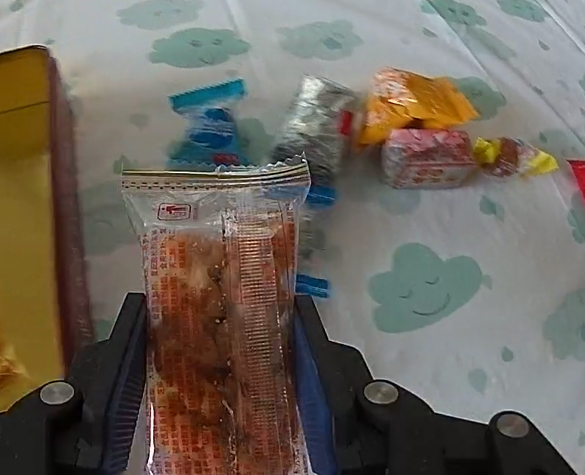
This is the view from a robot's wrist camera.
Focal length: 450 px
Depth to the surface at (524, 350), please. Use meters. Leave out the unit.
0.218

How much distance lies between the surface at (336, 251) and the surface at (105, 107), point to point, in meters? Leave out the unit.
0.165

Which is more close to camera, the surface at (226, 230) or the surface at (105, 107)?
surface at (226, 230)

Does the surface at (575, 417) appear closer to the camera than the surface at (452, 92) in this picture? (yes/no)
yes

Tell me how far into the scene the surface at (336, 251) sits, measured from the camera. Use meters. Leave out the unit.
0.232

Is the surface at (218, 107) in excess of 0.1 metres from the lens? (yes/no)
yes

